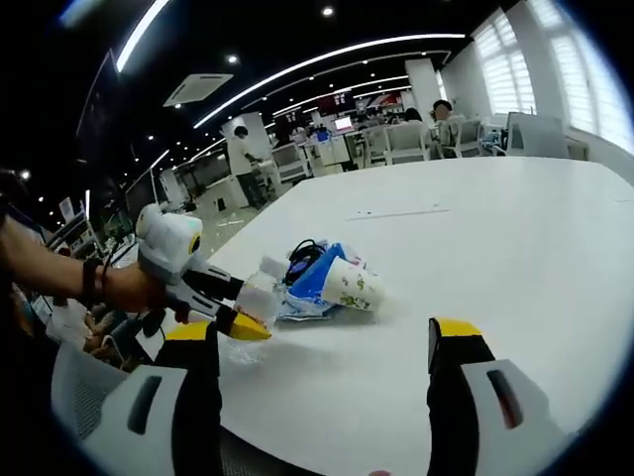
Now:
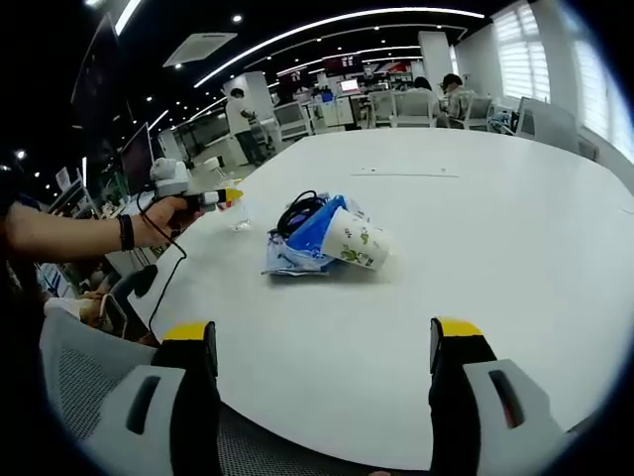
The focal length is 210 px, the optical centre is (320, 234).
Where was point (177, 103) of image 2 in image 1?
[178, 143]
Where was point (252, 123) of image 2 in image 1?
[253, 164]
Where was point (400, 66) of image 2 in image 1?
[391, 98]
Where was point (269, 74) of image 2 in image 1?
[266, 115]
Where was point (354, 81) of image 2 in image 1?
[347, 119]
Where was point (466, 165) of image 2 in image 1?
[458, 196]
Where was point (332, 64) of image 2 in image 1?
[325, 103]
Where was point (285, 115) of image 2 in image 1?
[283, 157]
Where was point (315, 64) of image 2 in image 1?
[309, 103]
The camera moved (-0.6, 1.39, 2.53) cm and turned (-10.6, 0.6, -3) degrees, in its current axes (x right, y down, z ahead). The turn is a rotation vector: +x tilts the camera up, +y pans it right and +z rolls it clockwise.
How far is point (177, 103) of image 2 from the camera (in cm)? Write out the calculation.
Match in image 1: (178, 143)
Lens distortion: too large to triangulate
Estimated depth: about 399.9 cm
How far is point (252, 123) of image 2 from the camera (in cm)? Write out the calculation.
Match in image 1: (253, 164)
Lens distortion: too large to triangulate
Estimated depth: about 315.8 cm
